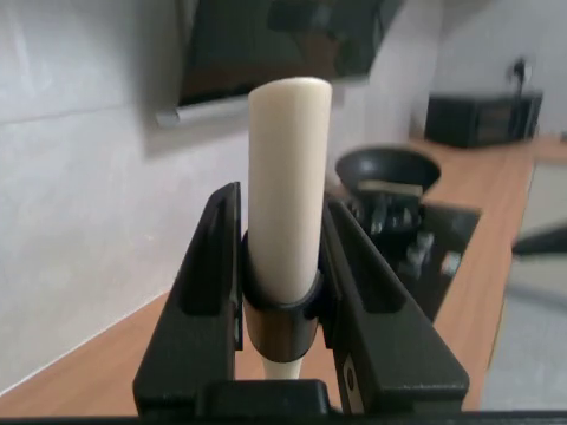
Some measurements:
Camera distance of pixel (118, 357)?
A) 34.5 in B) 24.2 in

B)

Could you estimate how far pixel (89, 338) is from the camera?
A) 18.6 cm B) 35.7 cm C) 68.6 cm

C)

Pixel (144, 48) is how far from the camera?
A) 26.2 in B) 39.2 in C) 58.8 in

A)

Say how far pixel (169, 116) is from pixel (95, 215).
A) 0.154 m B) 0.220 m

B)

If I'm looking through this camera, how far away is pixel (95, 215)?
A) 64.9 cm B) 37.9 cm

A)

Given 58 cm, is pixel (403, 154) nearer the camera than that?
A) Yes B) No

B)

